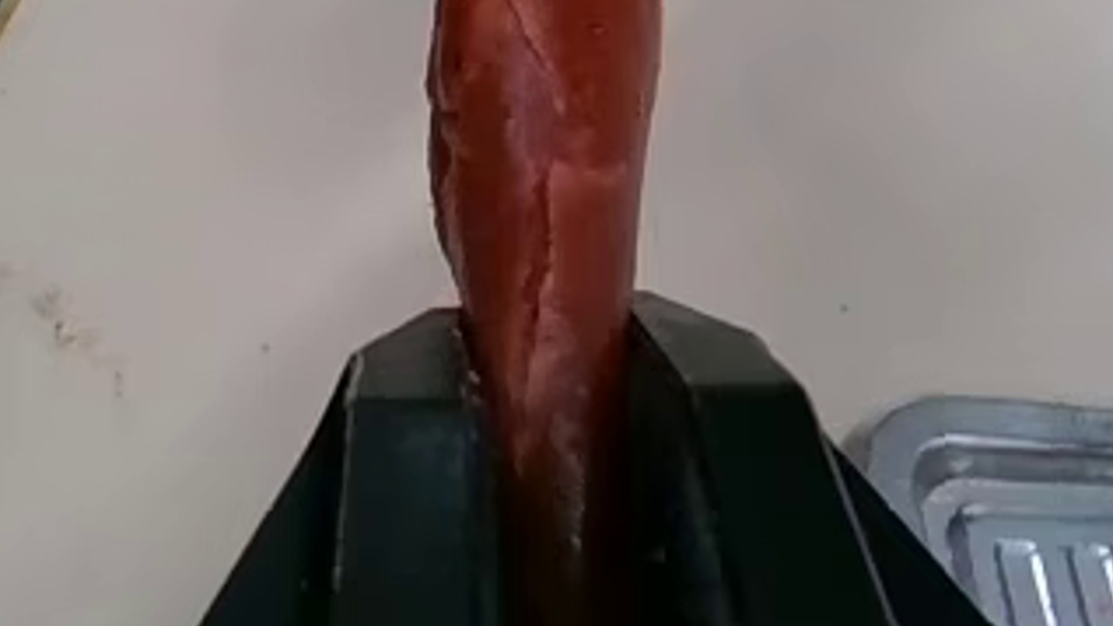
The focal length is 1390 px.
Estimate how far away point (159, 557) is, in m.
0.214
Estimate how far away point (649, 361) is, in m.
0.081
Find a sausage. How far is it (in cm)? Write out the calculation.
Pixel: (554, 194)
Edges: (445, 253), (634, 261)
Span in the image = √((634 − 445)² + (261 − 253)²) = 189 px
Actual span ≈ 1.2 cm
Depth = focal length × actual span / span in the image = 1390 × 1.2 / 189 = 8.8 cm
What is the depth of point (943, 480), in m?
0.226
